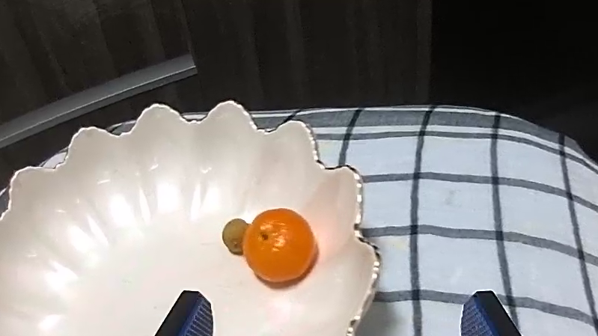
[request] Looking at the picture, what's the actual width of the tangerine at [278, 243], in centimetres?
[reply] 4.5 cm
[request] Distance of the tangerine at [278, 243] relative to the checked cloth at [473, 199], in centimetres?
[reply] 15.3 cm
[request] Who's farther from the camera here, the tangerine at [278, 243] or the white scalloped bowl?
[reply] The white scalloped bowl
